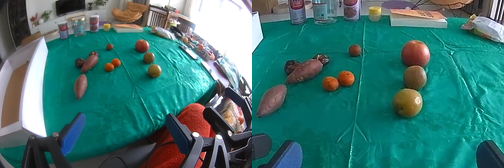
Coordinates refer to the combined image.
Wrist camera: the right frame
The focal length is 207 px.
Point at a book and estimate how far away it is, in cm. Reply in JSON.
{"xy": [418, 17], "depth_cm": 70.6}
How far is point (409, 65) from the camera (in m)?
0.477
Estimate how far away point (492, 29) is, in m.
0.634
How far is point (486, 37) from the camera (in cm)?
65.5
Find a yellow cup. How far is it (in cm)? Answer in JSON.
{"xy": [375, 14], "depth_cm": 72.2}
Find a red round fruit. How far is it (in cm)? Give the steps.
Position in the image: (415, 53)
Endpoints: (400, 53), (430, 53)
Apparent size = 430 - 400 = 30 px
True size ≈ 6.7 cm
Distance from the camera = focal length · true size / apparent size = 207 · 6.7 / 30 = 46.2 cm
